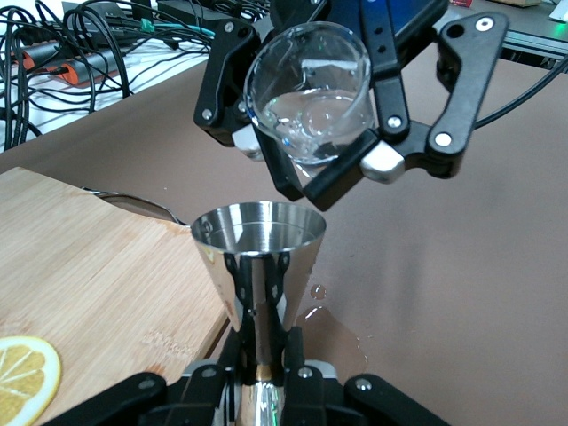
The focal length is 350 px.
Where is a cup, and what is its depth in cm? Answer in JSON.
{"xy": [310, 93], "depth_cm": 15.2}
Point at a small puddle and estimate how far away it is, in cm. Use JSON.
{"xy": [327, 338], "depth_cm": 23.8}
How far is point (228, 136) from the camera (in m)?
0.184
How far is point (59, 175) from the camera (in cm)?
33.5
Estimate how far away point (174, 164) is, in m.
0.374
